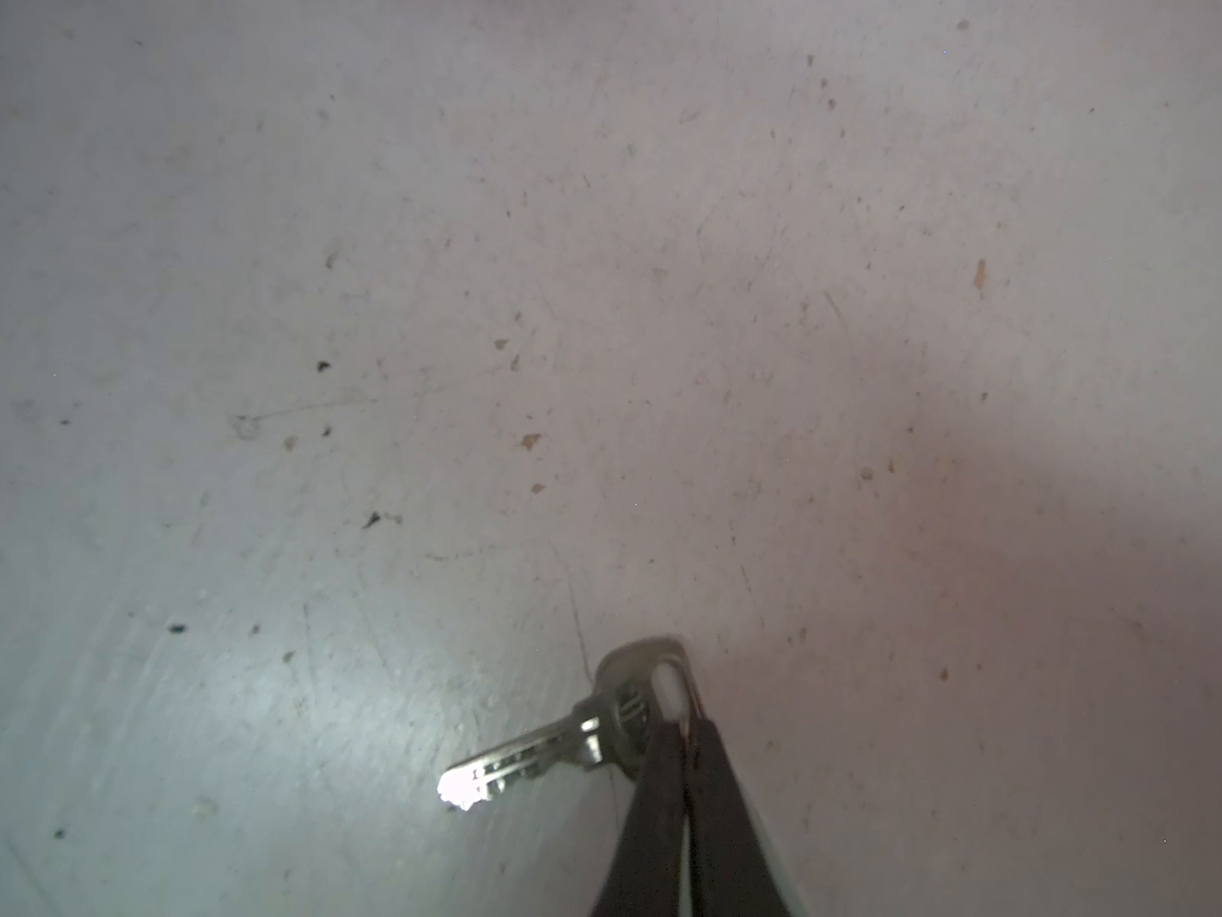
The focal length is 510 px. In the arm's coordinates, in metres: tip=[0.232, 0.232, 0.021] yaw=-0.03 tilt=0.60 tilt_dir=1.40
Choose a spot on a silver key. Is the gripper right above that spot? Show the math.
Silver key: at (602, 733)
Going straight down, the gripper lands at: (666, 724)
Offset right in the picture ≈ -0.013 m
Offset up in the picture ≈ -0.001 m
Picture right, in the arm's axes = (cos(yaw), sin(yaw)) = (cos(-0.03), sin(-0.03)) = (1.000, -0.030)
Picture up, in the arm's axes = (-sin(yaw), cos(yaw)) = (0.030, 1.000)
Move = offset right * picture right + offset up * picture up = -0.013 * (1.000, -0.030) + (-0.001) * (0.030, 1.000) = (-0.013, -0.001) m
New position = tip + move = (0.232, 0.232) + (-0.013, -0.001) = (0.219, 0.231) m
Length of the move = sqrt((-0.013)^2 + (-0.001)^2) = 0.013 m
Lined up (within 0.02 m)? 0.013 < 0.02, so yes
